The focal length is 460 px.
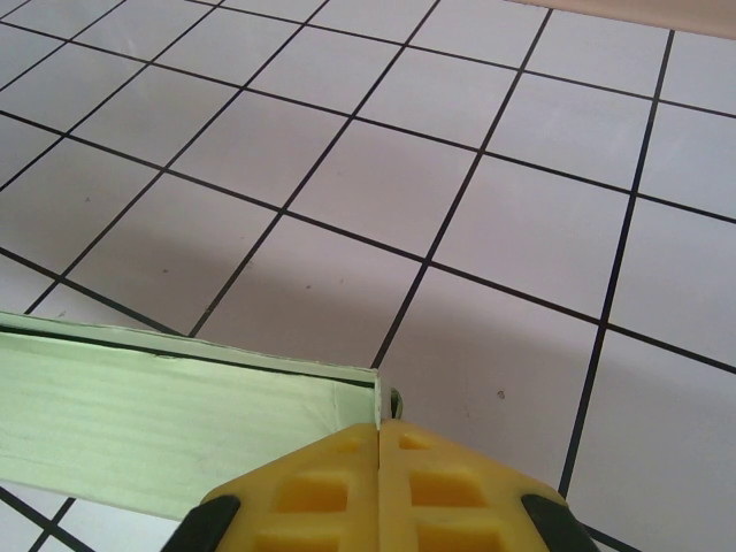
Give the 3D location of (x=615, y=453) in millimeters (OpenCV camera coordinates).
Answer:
(113, 78, 204)

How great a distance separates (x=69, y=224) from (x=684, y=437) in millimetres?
372

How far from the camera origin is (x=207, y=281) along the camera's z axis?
0.880ft

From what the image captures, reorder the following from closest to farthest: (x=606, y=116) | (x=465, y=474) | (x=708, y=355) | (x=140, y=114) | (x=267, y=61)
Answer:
1. (x=465, y=474)
2. (x=708, y=355)
3. (x=606, y=116)
4. (x=140, y=114)
5. (x=267, y=61)

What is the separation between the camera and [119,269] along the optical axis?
0.908ft

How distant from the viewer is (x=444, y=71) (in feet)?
1.190

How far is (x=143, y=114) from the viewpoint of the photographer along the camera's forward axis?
357mm

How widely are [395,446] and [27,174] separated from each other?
1.220ft

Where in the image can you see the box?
(162, 424)

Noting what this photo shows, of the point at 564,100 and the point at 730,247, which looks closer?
the point at 730,247

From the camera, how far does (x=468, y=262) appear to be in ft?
0.867

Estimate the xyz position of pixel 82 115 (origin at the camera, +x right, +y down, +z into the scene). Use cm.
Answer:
(-22.9, -13.3, 36.1)

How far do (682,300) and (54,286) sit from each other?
14.28 inches

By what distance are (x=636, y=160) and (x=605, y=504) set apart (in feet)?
0.719

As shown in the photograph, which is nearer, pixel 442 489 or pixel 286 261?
pixel 442 489

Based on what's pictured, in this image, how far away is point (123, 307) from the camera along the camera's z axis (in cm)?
26.2

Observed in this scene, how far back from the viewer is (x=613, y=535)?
0.188 metres

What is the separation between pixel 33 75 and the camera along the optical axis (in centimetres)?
39.6
